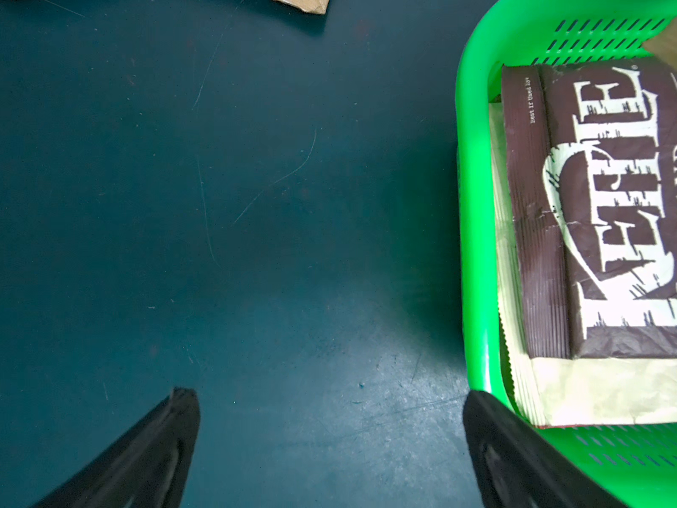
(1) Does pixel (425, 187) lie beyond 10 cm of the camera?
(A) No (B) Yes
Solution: (B) Yes
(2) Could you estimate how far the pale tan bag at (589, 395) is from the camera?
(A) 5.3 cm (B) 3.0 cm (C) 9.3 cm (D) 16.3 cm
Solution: (D) 16.3 cm
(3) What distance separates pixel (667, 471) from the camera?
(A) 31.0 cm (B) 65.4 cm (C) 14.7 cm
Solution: (C) 14.7 cm
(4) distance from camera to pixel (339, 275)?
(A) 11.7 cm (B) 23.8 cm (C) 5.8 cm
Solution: (B) 23.8 cm
